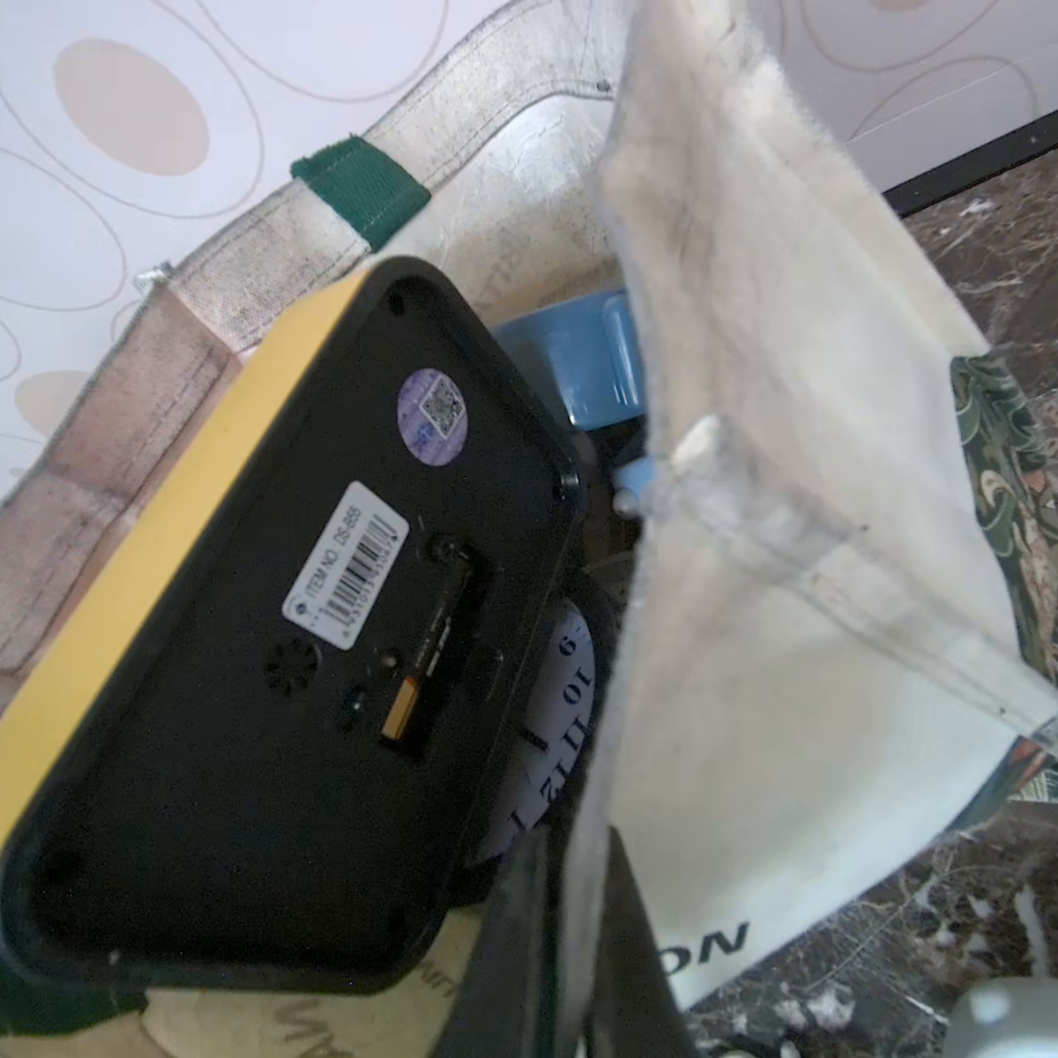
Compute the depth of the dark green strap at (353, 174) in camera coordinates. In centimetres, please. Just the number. 20.0
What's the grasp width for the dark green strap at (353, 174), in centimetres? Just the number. 3.8
